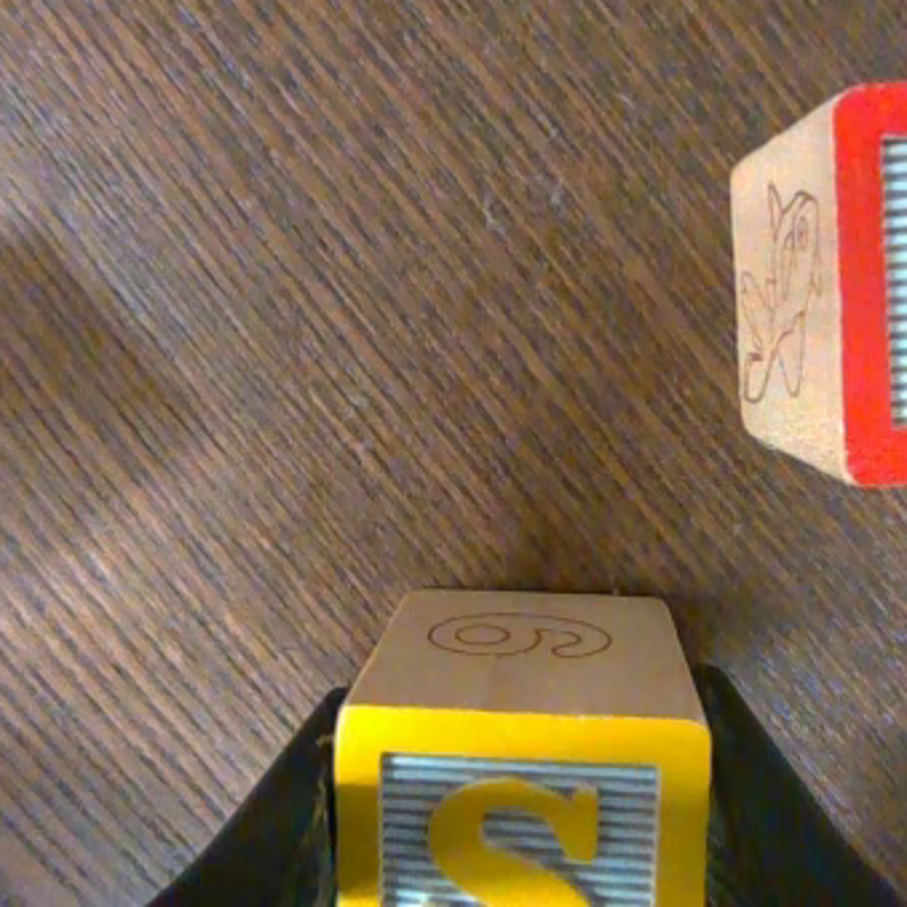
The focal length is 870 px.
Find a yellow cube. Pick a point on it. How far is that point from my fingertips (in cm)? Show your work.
Where the fingertips would meet: at (498, 734), depth ≈ 9.5 cm
Yellow cube: at (520, 745), depth ≈ 7.1 cm
Forward = object depth − fingertip depth = 7.1 − 9.5 = -2.4 cm
Right of the fingertips ≈ 0.2 cm
Down from the fingertips ≈ -0.8 cm
Distance = √(forward² + right² + down²) = √((-2.4)² + 0.2² + (-0.8)²) = 2.5 cm
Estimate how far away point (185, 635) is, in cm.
10.3
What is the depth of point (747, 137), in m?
0.096
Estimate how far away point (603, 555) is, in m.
0.102
